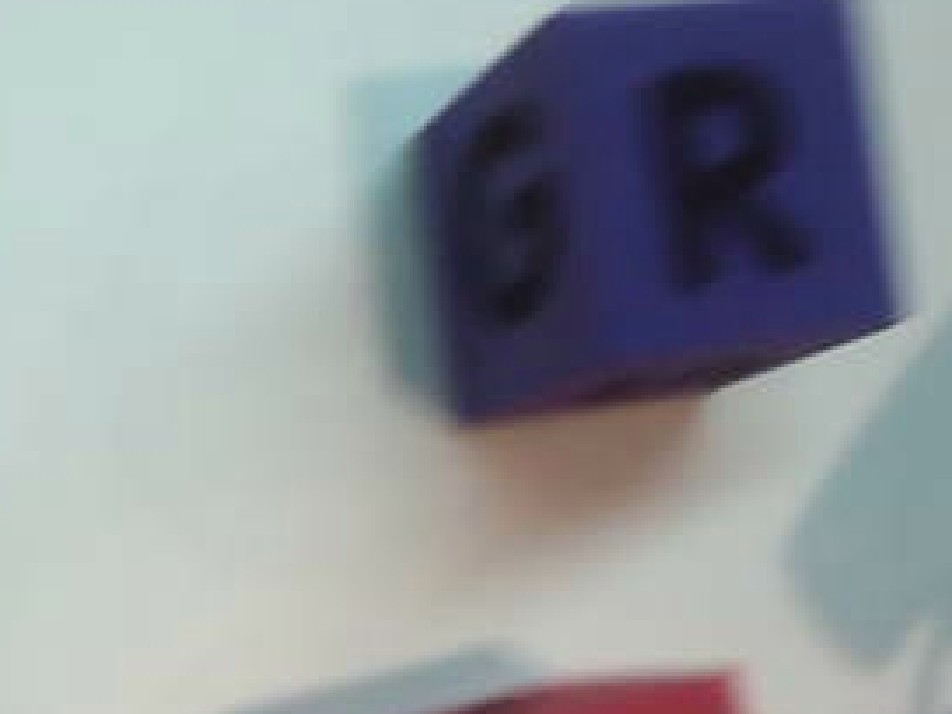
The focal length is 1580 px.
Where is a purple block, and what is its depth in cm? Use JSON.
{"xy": [649, 204], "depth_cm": 22.4}
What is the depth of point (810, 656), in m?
0.28
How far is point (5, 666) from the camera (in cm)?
24.0
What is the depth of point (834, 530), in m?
0.29
